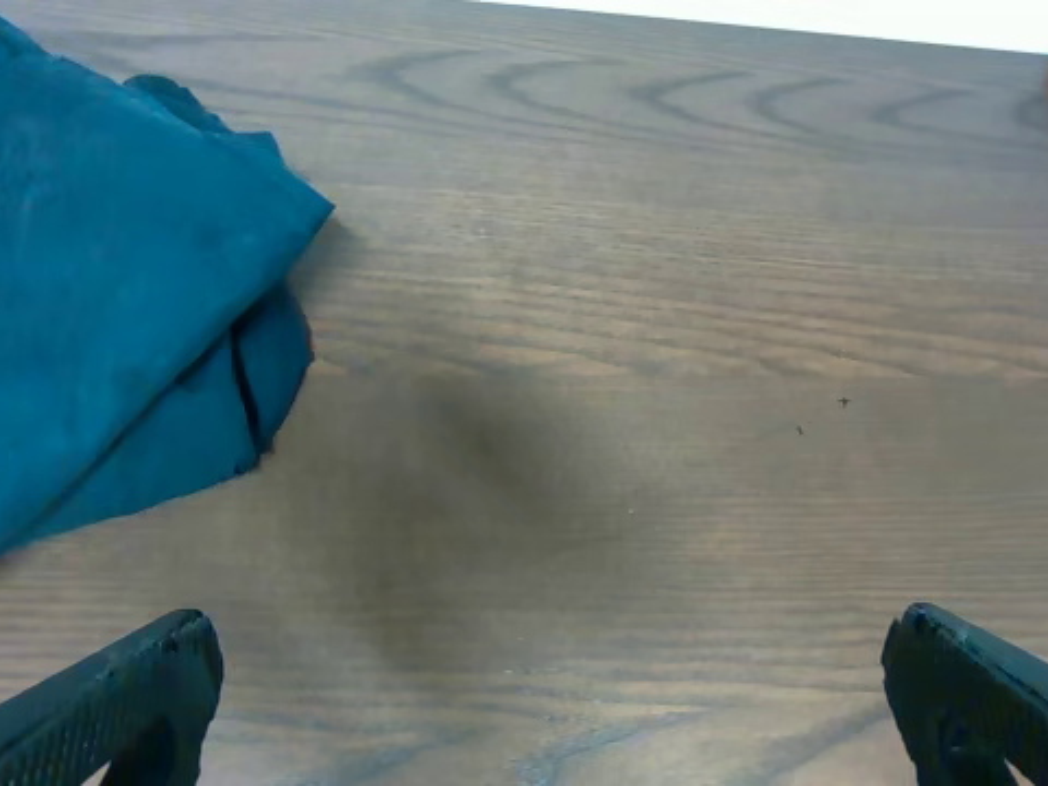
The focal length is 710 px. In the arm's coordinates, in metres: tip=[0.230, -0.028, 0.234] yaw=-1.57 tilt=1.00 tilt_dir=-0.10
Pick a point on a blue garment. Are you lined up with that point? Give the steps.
Blue garment: pixel (86, 228)
Where the gripper would land if it went straight down: (462, 757)
Offset right in the picture ≈ -0.180 m
Offset up in the picture ≈ 0.196 m
Picture right, in the arm's axes = (cos(yaw), sin(yaw)) = (cos(-1.57), sin(-1.57)) = (0.001, -1.000)
Picture up, in the arm's axes = (-sin(yaw), cos(yaw)) = (1.000, 0.001)
Move = offset right · picture right + offset up · picture up = -0.180 · (0.001, -1.000) + 0.196 · (1.000, 0.001) = (0.196, 0.180) m
Goal = tip + move = (0.230, -0.028) + (0.196, 0.180) = (0.426, 0.152) m
Distance to move = √(0.196² + 0.180²) = 0.266 m
Lined up (within 0.02 m)? 0.266 ≥ 0.02, so no
